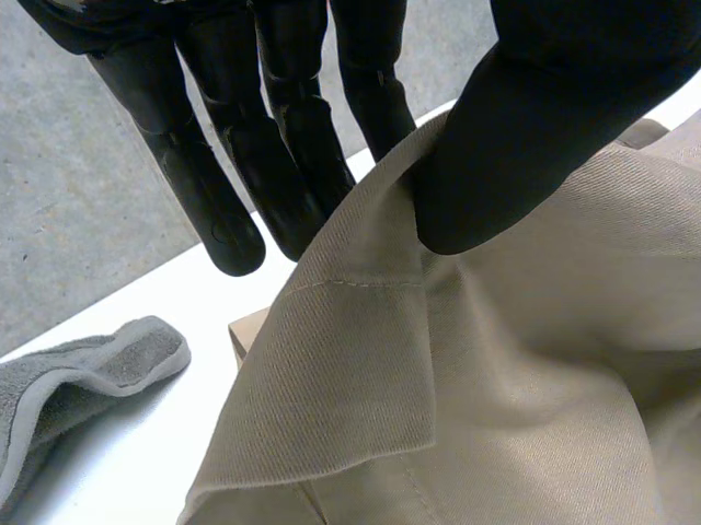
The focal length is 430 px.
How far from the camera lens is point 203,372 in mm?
368

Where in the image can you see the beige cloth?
[438, 373]

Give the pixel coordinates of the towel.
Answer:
(66,383)

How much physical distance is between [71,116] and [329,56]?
42.0 cm

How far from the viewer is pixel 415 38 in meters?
0.86

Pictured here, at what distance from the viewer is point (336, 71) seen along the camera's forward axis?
30.42 inches

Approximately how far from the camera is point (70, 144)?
0.56 metres

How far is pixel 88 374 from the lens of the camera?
0.30m

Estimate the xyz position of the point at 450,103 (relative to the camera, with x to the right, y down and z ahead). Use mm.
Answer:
(219, -360, 946)

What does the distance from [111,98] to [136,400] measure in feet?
1.41

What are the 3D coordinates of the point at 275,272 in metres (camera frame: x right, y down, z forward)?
(-0.085, 0.008, 0.484)

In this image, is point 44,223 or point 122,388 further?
point 44,223

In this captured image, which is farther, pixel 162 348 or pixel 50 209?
pixel 50 209

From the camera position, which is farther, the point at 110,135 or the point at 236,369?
the point at 110,135

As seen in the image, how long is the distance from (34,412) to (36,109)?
44.0 cm

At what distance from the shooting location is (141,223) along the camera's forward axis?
2.080 ft

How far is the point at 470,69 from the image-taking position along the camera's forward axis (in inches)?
38.44

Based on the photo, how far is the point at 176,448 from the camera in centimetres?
30.2

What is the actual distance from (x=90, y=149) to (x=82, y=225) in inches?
4.13
